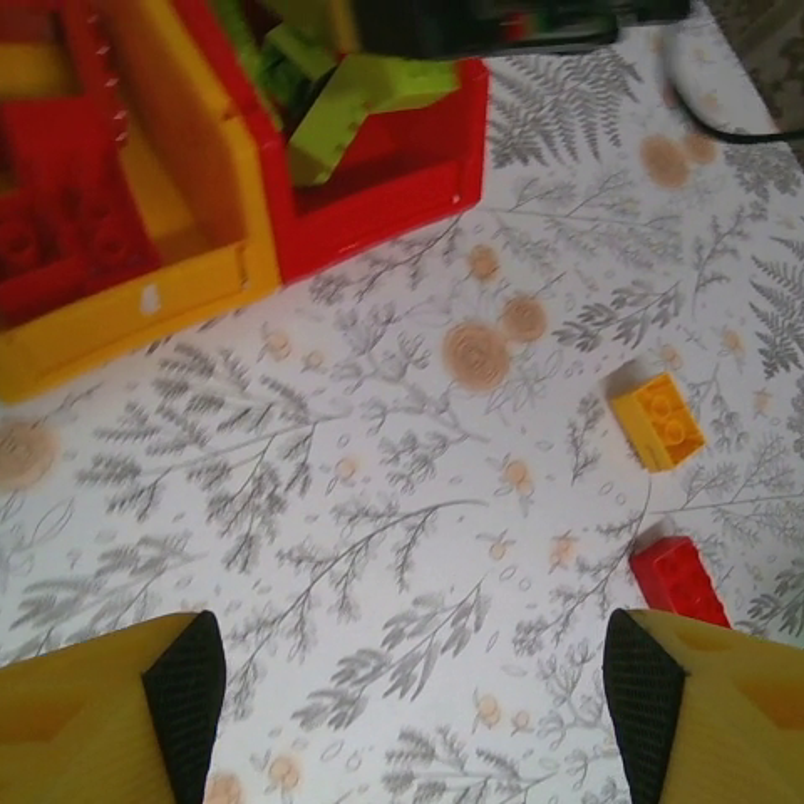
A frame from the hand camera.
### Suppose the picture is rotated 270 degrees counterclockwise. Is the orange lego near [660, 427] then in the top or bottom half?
bottom

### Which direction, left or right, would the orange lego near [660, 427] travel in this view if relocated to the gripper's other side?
left

